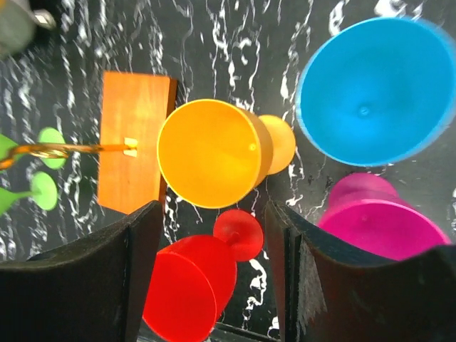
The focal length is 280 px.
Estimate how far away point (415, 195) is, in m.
0.298
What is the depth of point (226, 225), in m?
0.389
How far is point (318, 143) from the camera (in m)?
0.176
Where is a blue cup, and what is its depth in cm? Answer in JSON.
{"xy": [375, 92], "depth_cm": 23.0}
